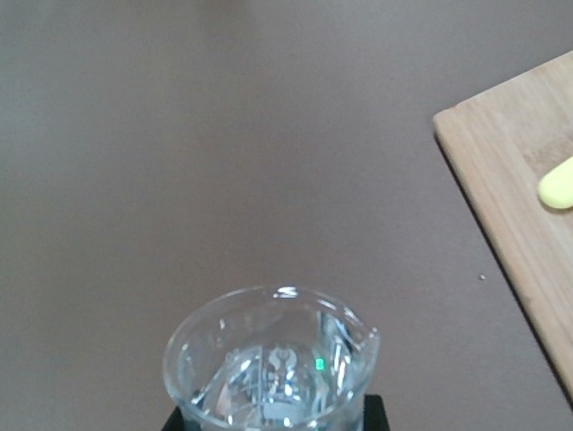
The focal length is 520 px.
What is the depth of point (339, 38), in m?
0.384
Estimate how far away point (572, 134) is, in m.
0.283
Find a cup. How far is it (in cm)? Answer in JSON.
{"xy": [269, 366], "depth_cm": 17.8}
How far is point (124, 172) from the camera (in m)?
0.404
